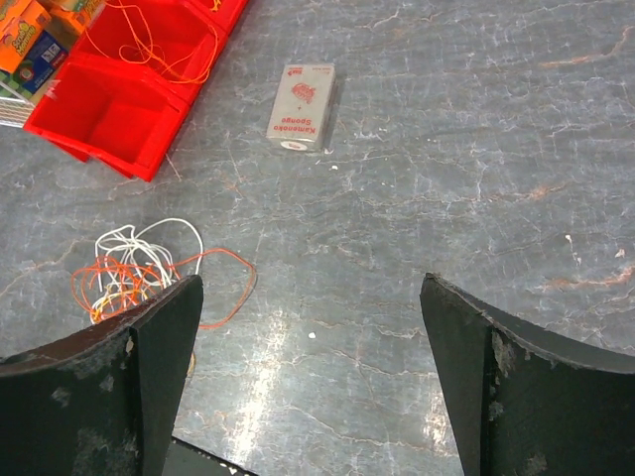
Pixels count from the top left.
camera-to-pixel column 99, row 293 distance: 49.7 cm
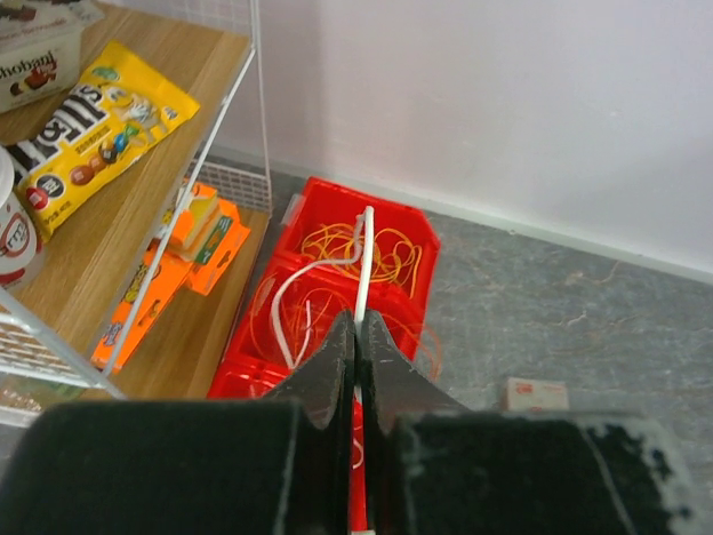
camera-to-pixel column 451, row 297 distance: 56.8 cm
